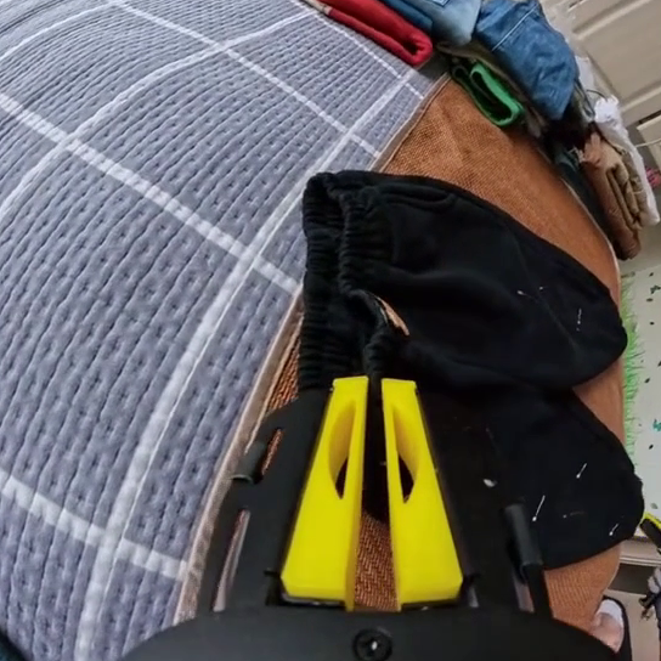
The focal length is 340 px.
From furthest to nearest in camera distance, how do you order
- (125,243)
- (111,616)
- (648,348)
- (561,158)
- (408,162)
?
1. (648,348)
2. (561,158)
3. (408,162)
4. (125,243)
5. (111,616)

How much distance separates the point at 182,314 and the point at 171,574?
0.175 meters

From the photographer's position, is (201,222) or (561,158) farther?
(561,158)

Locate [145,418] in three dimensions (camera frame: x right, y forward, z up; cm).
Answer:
(-12.2, 20.0, -5.2)

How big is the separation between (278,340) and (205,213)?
4.78 inches

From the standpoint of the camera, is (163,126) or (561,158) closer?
(163,126)

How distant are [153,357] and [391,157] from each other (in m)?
0.352

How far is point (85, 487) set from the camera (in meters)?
0.167

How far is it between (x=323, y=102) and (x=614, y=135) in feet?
2.615

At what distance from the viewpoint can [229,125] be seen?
298 mm

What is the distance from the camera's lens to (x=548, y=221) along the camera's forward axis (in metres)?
0.590

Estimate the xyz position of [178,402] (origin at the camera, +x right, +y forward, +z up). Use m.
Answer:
(-0.103, 0.213, -0.045)

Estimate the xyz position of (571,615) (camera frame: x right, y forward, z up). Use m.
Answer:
(0.374, 0.319, -0.443)

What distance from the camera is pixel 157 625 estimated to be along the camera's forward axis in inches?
5.90

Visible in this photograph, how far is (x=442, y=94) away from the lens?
0.520 meters

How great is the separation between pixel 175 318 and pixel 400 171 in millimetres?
316

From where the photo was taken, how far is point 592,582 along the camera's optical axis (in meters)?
0.359

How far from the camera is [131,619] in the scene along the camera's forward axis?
0.476 feet

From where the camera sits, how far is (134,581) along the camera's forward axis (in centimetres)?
15.7

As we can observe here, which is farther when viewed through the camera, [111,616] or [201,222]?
[201,222]

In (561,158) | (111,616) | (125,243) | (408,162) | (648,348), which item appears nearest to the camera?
(111,616)

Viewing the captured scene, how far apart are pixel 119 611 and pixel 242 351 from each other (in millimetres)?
199

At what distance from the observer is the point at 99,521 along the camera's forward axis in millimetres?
163
